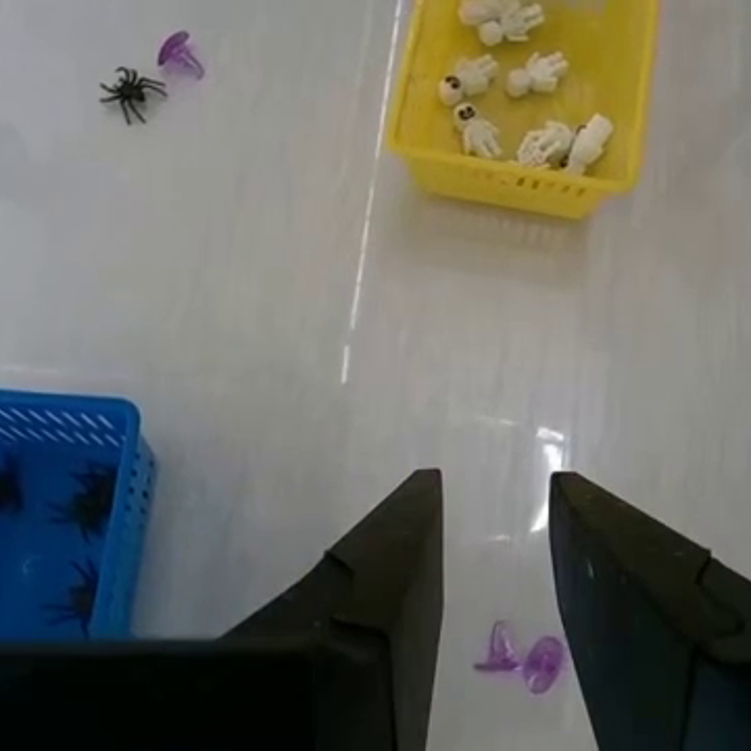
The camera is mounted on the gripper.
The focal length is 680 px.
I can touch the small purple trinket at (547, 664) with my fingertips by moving 3.8 cm right, 16.3 cm down and 14.0 cm forward.
